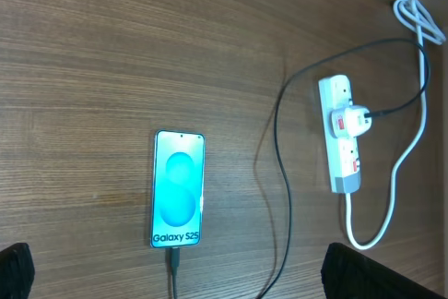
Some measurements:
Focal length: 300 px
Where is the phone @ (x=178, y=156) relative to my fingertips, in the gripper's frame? Left: 0.3 cm, down: 10.0 cm and forward: 27.1 cm.
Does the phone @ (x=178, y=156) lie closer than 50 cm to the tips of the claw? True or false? True.
